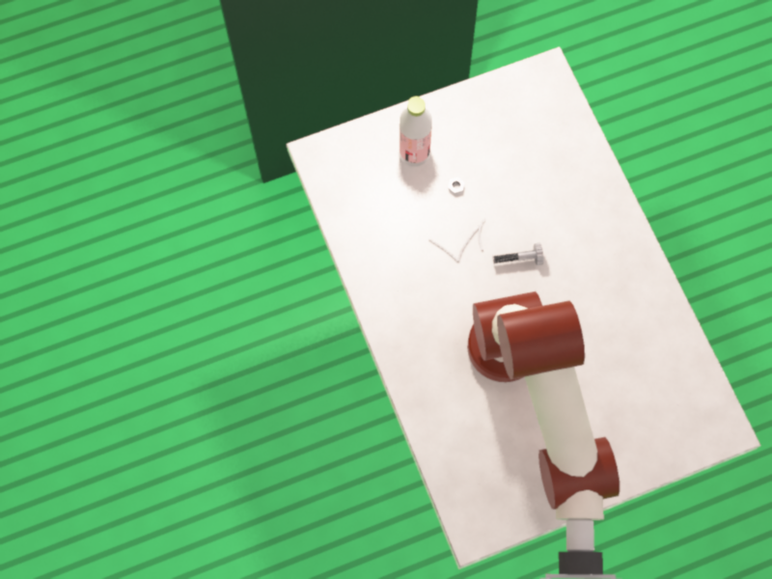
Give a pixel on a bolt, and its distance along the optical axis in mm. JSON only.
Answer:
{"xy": [522, 256], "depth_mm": 2136}

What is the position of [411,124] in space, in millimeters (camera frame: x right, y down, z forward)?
(43, -275, 2092)

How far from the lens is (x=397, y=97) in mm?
3026

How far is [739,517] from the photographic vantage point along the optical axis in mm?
2886

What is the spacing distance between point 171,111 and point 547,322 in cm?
179.4

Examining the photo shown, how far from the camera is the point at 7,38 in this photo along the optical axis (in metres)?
3.321

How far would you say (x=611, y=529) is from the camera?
2878 millimetres

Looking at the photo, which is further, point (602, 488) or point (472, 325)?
point (472, 325)

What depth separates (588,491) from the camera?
1879 millimetres

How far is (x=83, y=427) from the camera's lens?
2964 millimetres

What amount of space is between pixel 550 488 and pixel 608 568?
40.95 inches

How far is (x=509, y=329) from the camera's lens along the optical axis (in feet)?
5.601

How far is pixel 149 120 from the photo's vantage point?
3.237m

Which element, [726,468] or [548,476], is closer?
[548,476]

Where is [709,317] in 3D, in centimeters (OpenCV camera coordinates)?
(78.9, 6.7, 305.0)

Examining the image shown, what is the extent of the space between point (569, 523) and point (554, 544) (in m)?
1.009

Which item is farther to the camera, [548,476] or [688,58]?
[688,58]

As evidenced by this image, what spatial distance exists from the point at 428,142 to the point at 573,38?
4.251 ft
